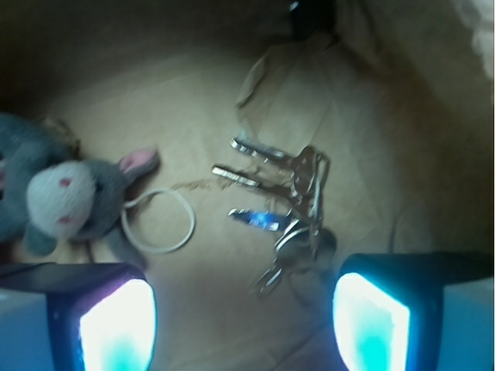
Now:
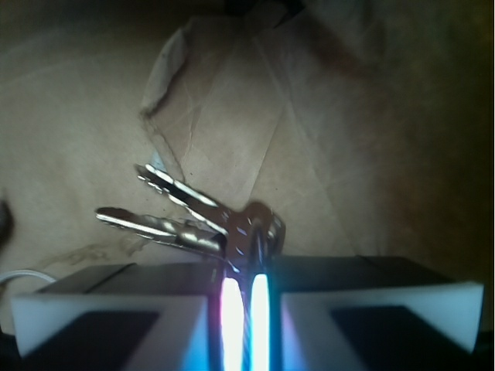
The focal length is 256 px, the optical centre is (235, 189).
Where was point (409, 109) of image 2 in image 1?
[416, 105]
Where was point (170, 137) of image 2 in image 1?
[252, 120]
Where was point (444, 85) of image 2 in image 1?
[433, 89]
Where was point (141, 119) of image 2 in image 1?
[236, 108]
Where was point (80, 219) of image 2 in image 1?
[197, 164]
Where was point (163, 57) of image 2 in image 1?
[252, 72]
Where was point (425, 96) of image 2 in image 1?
[424, 96]
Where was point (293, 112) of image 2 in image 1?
[337, 106]
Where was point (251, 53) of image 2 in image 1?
[310, 66]
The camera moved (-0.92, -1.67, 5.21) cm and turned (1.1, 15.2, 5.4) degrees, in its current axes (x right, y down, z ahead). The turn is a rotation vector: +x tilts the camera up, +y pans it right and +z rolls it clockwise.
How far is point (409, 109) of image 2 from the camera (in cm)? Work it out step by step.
Match in image 1: (416, 105)
Lens distortion: too large to triangulate
Estimated depth ≈ 8.0 cm
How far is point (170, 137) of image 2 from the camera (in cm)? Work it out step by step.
Match in image 1: (252, 120)
Lens distortion: small
Corrected for the turn = (252, 120) rotated by (-1.1, -15.2, -5.4) degrees = (177, 126)
Shift in y = 126 − 137 = -11 px
Pixels from centre = 126 − 189 = -63 px
Depth = (focal length × move down − pixels from centre × move ahead) ÷ shift = (256 × (-1.67) − (-63) × 5.21) ÷ (-11) = (-427.52 − (-328.23)) ÷ (-11) = -99.29 ÷ (-11) = 9.0 cm
